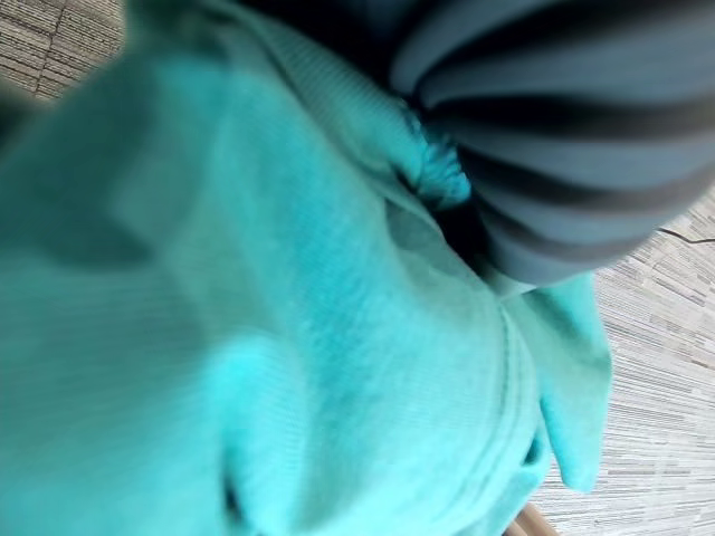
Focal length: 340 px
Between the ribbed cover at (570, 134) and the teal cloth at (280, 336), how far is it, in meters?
0.058m
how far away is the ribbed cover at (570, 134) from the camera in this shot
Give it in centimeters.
5.6cm
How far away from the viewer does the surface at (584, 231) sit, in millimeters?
72mm
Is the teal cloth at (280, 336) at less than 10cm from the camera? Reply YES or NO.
YES
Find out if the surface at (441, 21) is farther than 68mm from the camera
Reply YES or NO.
NO
